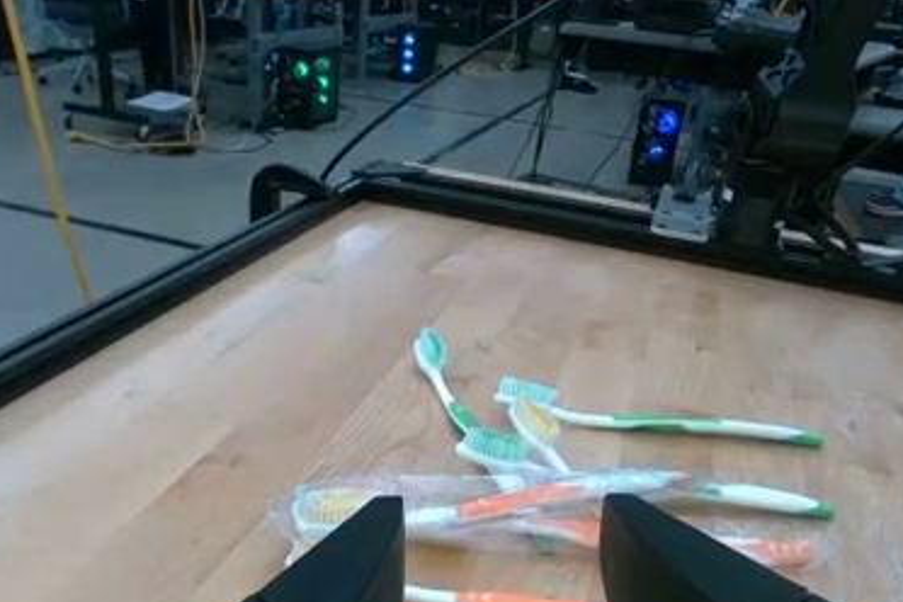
To grasp the toothbrush located at x=513, y=387, the jaws have to slide right.
The along-axis distance from the fingertips to the toothbrush located at x=513, y=387 works out to 31.2cm.
